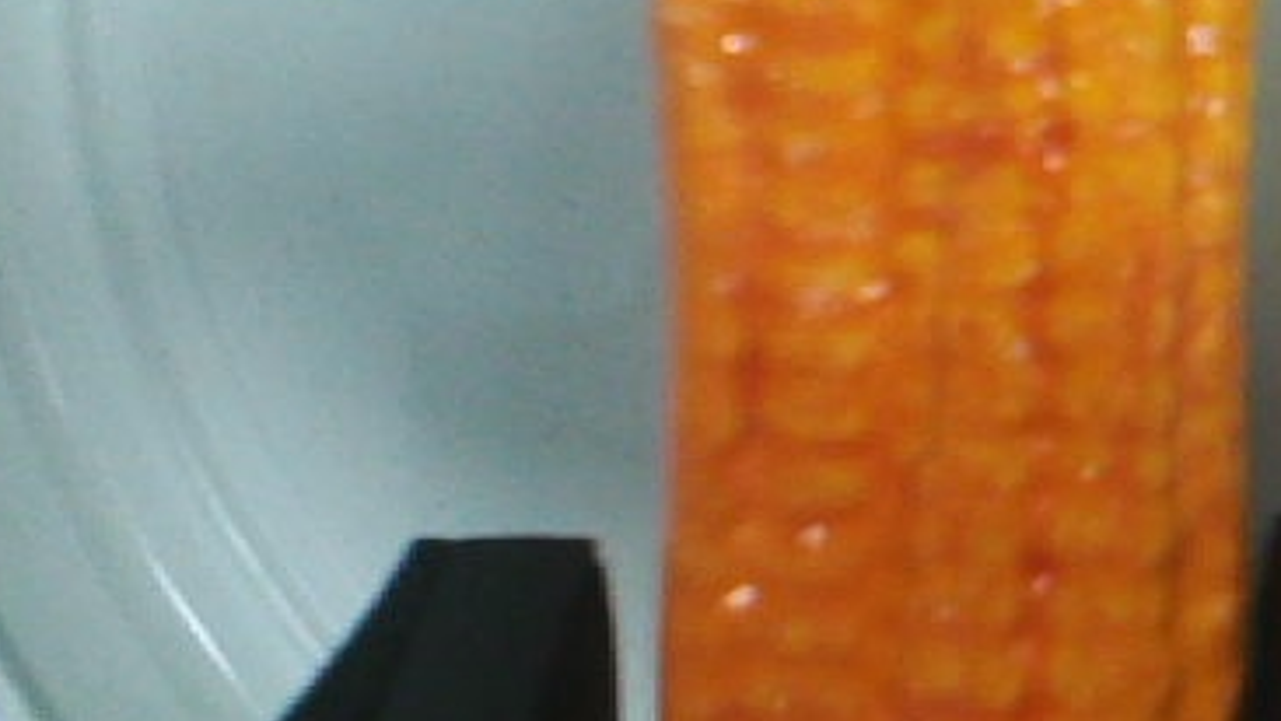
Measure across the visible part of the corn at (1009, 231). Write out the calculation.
True span ≈ 3.5 cm
Endpoints: (677, 231), (1240, 231)
Span in the image = 1240 - 677 = 563 px
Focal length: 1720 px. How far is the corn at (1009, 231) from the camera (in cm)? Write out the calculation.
Distance from the camera = focal length · true span / span in the image = 1720 · 3.5 / 563 = 10.7 cm
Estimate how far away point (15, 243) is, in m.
0.160
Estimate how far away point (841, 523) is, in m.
0.106
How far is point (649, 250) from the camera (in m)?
0.149
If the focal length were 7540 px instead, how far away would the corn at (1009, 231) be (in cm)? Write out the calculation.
Distance from the camera = focal length · true span / span in the image = 7540 · 3.5 / 563 = 46.9 cm
